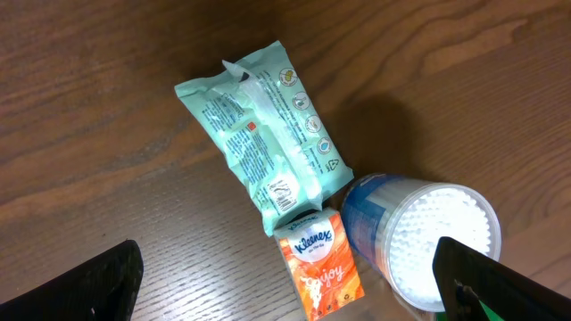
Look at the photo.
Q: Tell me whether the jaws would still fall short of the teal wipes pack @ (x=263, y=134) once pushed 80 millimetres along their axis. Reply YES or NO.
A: YES.
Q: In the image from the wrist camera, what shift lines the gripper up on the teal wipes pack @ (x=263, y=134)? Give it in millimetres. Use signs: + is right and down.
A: -14, -1
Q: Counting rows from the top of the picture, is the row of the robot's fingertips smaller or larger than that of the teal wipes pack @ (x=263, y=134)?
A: Larger.
